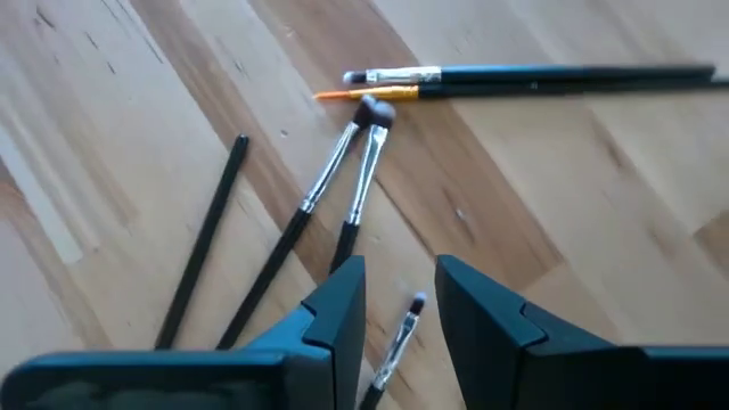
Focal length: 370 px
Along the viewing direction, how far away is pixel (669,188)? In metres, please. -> 0.143 m
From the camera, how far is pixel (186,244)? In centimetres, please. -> 15.6 cm
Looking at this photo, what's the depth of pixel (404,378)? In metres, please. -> 0.145 m
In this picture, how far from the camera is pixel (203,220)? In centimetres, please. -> 15.6 cm
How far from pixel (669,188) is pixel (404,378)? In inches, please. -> 5.0 in
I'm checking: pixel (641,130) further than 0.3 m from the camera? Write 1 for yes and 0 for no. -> 0
